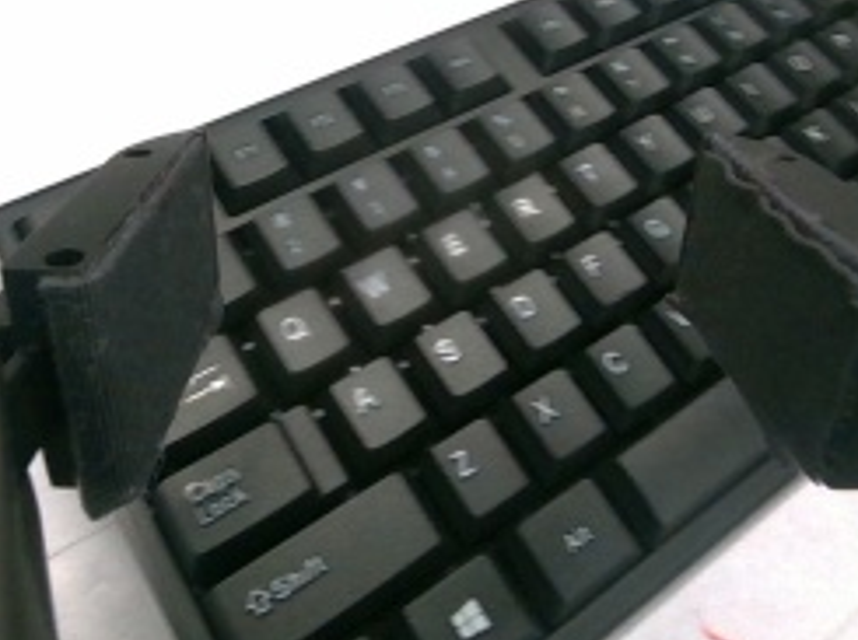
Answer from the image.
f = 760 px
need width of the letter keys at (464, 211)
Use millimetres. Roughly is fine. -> 12 mm
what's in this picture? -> a close-up of a black computer keyboard on a pale surface, with two dark gripper fingers in front of it.
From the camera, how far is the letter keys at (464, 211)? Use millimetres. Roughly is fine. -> 160 mm
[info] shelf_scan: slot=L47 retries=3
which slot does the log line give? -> the slot is L47.
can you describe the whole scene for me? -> a black keyboard sits at an angle across the view, with light lettering on its keys. dark gripper fingers reach in from the left and right sides. the surface around the keyboard is whitish, with a small bit of red near the bottom right.
